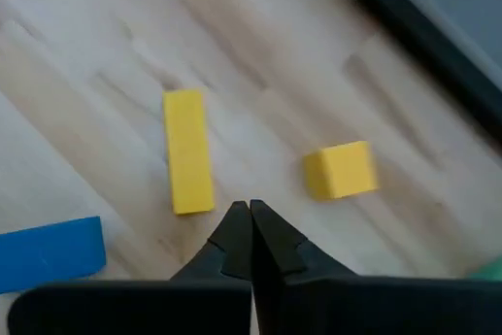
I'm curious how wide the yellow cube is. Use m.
I'd say 0.030 metres.
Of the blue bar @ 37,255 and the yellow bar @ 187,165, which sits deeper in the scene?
The yellow bar, I'd say.
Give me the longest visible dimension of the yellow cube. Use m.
around 0.043 metres
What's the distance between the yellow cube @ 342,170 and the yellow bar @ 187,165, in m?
Roughly 0.091 metres in a straight line.
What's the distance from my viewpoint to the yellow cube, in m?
0.183 metres or so.
